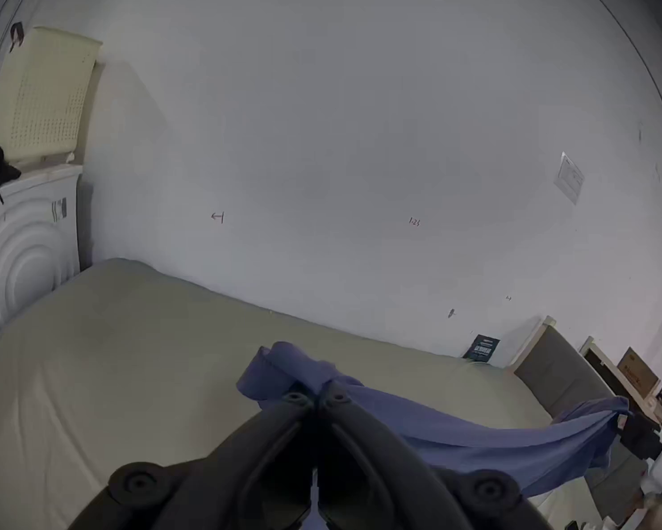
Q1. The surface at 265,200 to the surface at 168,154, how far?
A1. roughly 0.391 m

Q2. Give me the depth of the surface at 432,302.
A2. roughly 0.956 m

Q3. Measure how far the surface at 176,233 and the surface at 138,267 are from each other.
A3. roughly 0.214 m

